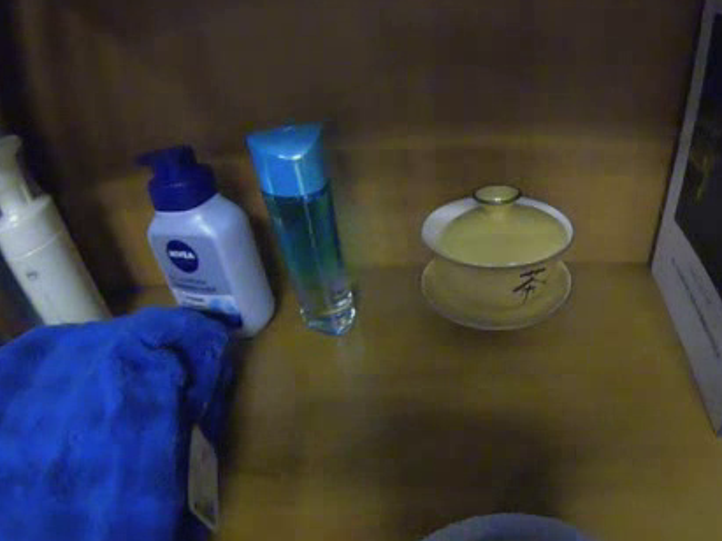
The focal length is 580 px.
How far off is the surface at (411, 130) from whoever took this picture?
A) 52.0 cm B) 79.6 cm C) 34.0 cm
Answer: C
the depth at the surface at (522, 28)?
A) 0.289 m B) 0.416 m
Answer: A
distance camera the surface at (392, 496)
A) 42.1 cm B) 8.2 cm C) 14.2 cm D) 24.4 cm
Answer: D
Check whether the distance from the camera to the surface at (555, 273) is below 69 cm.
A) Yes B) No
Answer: A
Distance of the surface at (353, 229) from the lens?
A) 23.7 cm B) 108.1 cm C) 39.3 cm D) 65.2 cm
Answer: C
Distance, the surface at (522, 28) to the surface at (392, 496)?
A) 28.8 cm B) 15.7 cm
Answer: A
